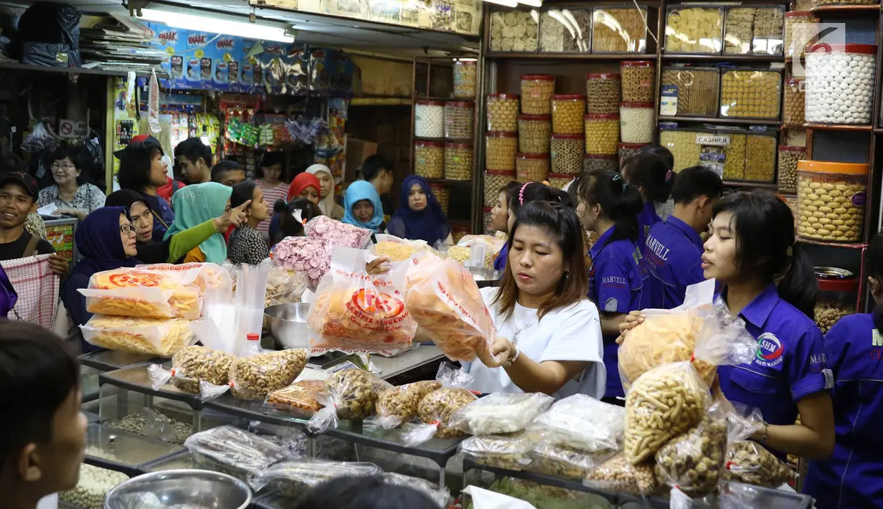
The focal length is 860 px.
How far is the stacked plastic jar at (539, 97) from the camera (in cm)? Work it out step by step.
Endpoints: (537, 74), (537, 115)
True size ~ 31.0 cm
Size in pixels = 115 - 74 = 41 px
Depth = focal length * true size / size in pixels = 860 * 31.0 / 41 = 650.2 cm
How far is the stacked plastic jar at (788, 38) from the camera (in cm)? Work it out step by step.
Endpoints: (814, 16), (784, 55)
True size ~ 29.0 cm
Size in pixels = sqrt((814 - 784)**2 + (55 - 16)**2) = 49 px
Depth = focal length * true size / size in pixels = 860 * 29.0 / 49 = 509.0 cm
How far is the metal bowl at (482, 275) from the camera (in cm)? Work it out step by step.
Endpoints: (468, 270), (500, 273)
True size ~ 16.3 cm
Size in pixels = sqrt((500 - 468)**2 + (273 - 270)**2) = 32 px
Depth = focal length * true size / size in pixels = 860 * 16.3 / 32 = 438.1 cm
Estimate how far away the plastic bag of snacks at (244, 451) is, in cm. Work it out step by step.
Endpoints: (184, 443), (291, 456)
True size ~ 26.6 cm
Size in pixels = sqrt((291 - 184)**2 + (456 - 443)**2) = 108 px
Depth = focal length * true size / size in pixels = 860 * 26.6 / 108 = 211.8 cm
